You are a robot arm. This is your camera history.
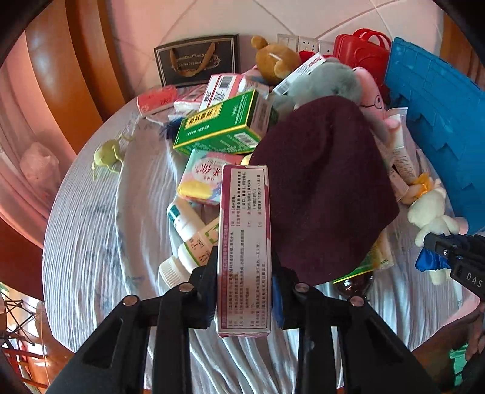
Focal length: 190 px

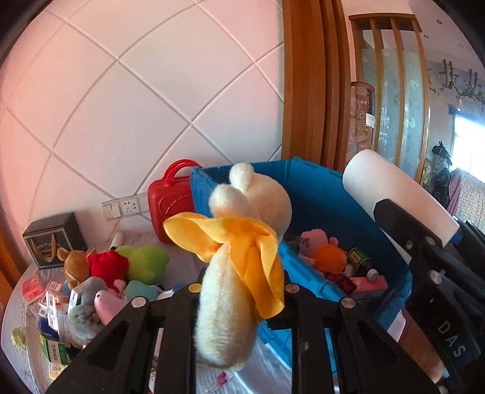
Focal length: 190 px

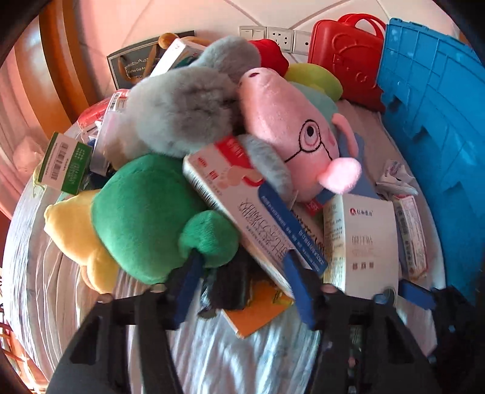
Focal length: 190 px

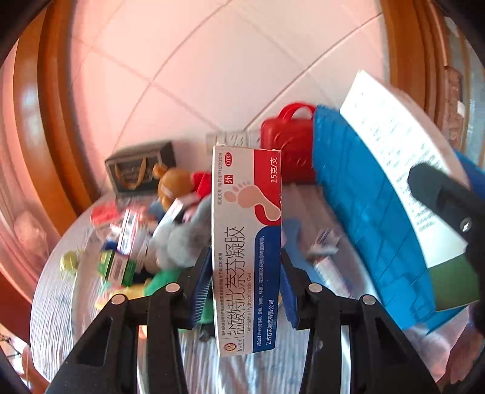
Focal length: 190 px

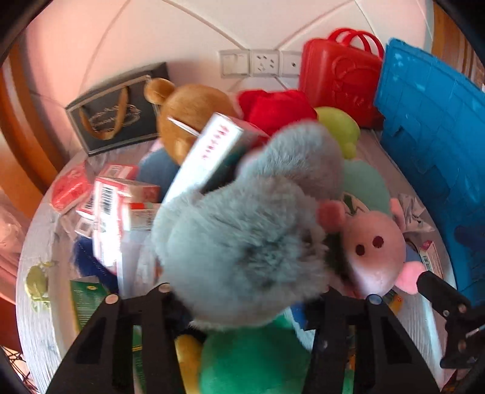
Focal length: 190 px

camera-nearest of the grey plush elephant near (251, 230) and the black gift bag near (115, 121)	The grey plush elephant
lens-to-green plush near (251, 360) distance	9 centimeters
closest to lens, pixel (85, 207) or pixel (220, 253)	Pixel (220, 253)
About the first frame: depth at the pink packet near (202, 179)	23 centimeters
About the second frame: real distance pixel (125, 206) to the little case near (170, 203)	23 centimeters
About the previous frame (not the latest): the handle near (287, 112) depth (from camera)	55 centimeters
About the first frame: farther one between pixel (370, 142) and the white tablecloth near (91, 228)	The white tablecloth near (91, 228)
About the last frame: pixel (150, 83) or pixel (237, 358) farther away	Pixel (150, 83)
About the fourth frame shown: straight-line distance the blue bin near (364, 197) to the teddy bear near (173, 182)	41 centimeters
